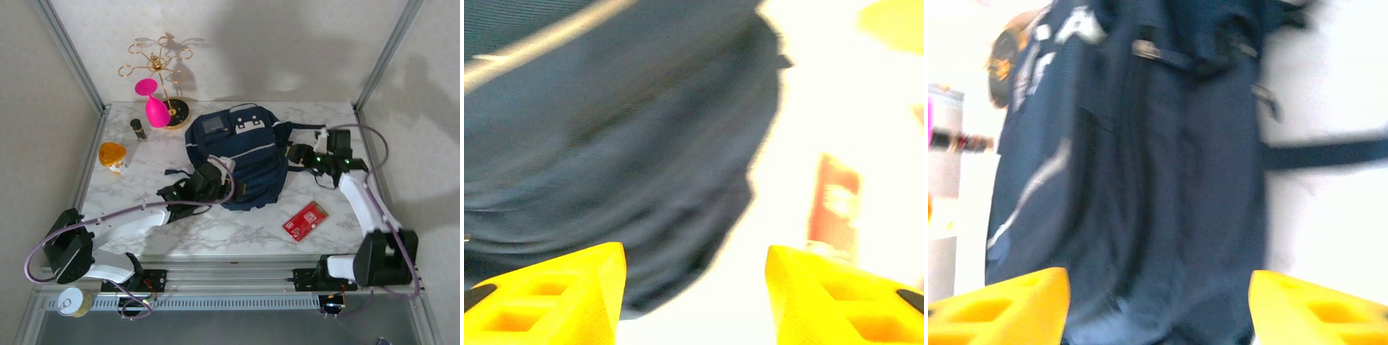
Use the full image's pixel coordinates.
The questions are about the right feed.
How much farther forward along the gripper's pointing direction is the dark strap at column 1324, row 154 than the fingertips (m)? No need to be exact. Return JSON.

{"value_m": 0.14}

To center the gripper on the dark strap at column 1324, row 154, go left or right? Return JSON.

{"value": "right"}

